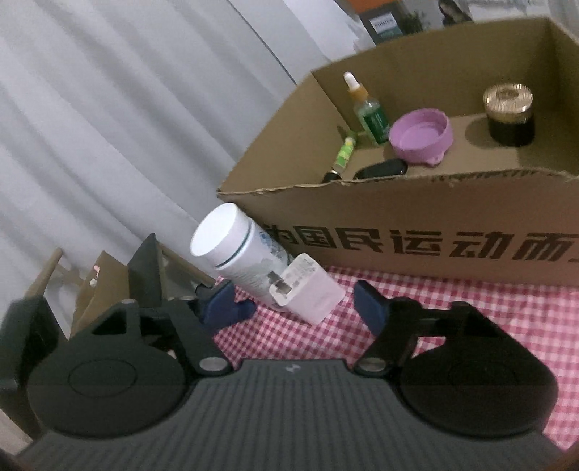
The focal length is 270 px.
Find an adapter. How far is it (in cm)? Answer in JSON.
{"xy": [308, 289], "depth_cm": 20.9}
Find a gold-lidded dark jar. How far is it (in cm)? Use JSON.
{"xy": [508, 111], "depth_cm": 17.3}
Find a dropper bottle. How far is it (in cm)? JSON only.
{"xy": [370, 111], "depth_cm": 29.2}
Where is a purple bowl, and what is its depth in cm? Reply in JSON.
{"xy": [422, 136], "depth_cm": 28.9}
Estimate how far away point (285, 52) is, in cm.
122.3
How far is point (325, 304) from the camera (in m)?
0.221
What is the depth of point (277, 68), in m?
1.292
